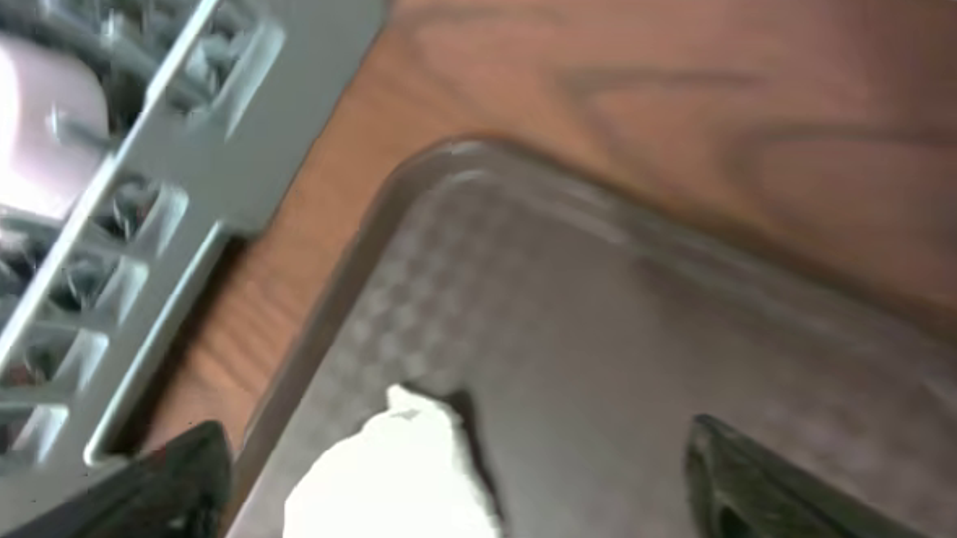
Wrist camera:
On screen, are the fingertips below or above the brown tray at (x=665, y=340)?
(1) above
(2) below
2
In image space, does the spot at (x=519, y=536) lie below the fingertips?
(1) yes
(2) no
1
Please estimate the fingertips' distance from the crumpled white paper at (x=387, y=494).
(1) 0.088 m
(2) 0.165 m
2
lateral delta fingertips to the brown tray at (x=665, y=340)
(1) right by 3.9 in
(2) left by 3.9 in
1
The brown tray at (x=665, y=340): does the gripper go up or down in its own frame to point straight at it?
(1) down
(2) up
1
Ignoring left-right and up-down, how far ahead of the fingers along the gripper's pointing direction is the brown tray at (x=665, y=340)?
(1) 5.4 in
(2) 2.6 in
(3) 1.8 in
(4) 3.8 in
1
